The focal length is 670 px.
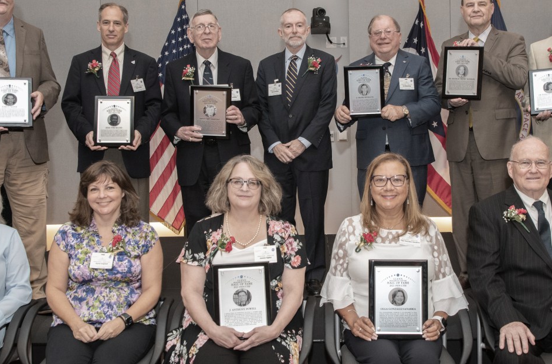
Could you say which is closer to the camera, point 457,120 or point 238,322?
point 238,322

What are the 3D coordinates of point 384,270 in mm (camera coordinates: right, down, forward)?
(479, 389, 2911)

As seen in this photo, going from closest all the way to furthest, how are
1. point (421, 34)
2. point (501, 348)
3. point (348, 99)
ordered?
point (501, 348)
point (348, 99)
point (421, 34)

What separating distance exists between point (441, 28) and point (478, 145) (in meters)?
3.10

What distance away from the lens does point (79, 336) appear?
9.93ft

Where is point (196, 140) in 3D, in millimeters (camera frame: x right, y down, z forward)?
(-482, -252, 4169)

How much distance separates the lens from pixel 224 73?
4.32 m

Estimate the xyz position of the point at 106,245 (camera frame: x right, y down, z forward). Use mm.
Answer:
(-801, 301, 3234)

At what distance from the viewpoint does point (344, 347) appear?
3071 millimetres

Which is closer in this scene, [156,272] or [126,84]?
[156,272]

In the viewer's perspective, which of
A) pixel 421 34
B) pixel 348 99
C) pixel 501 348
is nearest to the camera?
pixel 501 348

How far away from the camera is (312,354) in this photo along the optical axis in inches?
138

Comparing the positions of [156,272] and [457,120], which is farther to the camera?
[457,120]

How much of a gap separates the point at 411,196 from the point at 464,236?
1.34 meters

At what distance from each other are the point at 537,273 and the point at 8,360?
2.45m

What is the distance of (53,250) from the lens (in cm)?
321

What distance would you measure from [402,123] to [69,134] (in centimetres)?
413

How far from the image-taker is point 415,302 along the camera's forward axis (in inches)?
114

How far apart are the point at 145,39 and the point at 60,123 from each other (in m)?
1.23

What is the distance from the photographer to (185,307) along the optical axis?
124 inches

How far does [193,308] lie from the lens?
304 cm

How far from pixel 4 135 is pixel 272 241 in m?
2.10

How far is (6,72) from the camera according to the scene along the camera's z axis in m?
4.29
